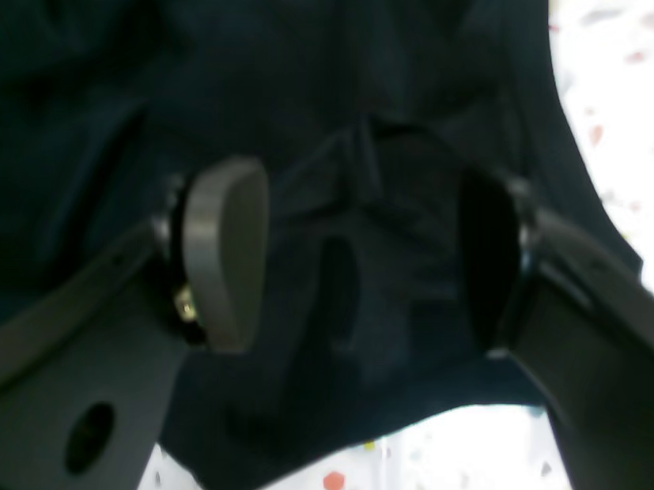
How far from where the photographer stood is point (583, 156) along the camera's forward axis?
7.98 inches

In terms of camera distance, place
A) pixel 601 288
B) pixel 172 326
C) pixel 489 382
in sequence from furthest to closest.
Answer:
pixel 489 382, pixel 172 326, pixel 601 288

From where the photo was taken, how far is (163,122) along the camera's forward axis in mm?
247

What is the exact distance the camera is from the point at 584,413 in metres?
0.071

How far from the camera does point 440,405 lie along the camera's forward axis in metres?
0.223

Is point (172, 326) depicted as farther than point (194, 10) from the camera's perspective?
No

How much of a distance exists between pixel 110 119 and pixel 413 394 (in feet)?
0.738

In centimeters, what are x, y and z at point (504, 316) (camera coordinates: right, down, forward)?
(3.7, 1.5, 8.8)

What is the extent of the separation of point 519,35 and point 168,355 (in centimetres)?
21.4

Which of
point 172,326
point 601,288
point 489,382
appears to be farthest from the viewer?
point 489,382

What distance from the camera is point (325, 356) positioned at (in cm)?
23.4

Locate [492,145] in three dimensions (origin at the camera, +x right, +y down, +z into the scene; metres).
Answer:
(0.083, -0.050, 0.211)

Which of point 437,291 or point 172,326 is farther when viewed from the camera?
point 437,291

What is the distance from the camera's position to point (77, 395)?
0.068m

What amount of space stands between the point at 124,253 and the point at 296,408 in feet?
0.580

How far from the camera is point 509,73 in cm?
20.8

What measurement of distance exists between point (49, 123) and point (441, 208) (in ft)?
0.750

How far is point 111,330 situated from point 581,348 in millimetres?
77

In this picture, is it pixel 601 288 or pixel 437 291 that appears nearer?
pixel 601 288

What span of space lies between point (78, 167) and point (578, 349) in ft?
0.877

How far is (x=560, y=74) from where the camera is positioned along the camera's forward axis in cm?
20.3

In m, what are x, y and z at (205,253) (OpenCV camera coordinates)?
(-0.023, 0.002, 0.085)

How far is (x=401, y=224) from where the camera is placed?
0.223 meters
